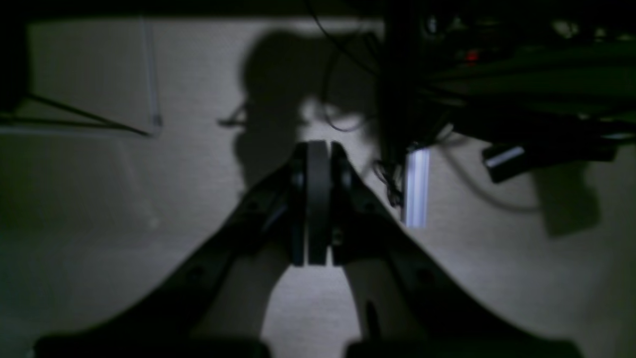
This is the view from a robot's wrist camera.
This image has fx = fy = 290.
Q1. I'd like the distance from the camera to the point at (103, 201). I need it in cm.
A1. The point at (103, 201) sits 27.0 cm from the camera.

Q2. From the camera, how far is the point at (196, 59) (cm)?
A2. The point at (196, 59) is at a depth of 23.2 cm.

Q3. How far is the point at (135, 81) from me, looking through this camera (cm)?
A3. The range from the camera to the point at (135, 81) is 23.8 cm.

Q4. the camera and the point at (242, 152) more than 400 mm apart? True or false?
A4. false

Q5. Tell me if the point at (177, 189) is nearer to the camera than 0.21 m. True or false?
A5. false

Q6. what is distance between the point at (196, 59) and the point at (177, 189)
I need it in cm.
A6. The straight-line distance between the point at (196, 59) and the point at (177, 189) is 11.3 cm.

